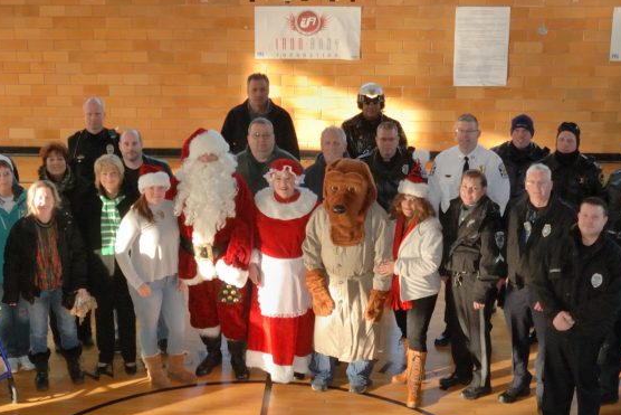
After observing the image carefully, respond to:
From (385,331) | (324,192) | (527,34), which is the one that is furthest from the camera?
(527,34)

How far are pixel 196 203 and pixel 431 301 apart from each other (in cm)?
173

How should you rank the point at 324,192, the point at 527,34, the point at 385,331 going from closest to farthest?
the point at 324,192 → the point at 385,331 → the point at 527,34

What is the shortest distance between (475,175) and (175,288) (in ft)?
7.19

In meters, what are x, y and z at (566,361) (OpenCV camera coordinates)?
(1.56, 0.94, 5.63)

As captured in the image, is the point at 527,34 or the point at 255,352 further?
the point at 527,34

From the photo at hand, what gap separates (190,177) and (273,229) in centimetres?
66

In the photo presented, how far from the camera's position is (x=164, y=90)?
13679 millimetres

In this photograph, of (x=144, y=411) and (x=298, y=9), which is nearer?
(x=144, y=411)

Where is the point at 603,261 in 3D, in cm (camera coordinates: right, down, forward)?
(169, 31, 539)

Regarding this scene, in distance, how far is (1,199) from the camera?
6.43m

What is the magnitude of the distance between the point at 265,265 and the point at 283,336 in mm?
518

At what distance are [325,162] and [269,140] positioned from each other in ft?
1.50

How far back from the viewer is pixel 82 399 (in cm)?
632

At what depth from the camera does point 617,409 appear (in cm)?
627

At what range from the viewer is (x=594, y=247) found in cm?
539

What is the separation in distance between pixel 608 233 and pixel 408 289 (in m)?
1.32

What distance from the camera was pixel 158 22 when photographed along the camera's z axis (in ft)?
44.2

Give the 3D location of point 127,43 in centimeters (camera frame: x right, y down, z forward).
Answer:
(-269, -241, 1352)

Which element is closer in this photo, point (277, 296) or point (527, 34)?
point (277, 296)

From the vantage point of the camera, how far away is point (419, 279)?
611cm

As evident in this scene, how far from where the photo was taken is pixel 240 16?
13435 millimetres

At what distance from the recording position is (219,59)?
13.6 meters
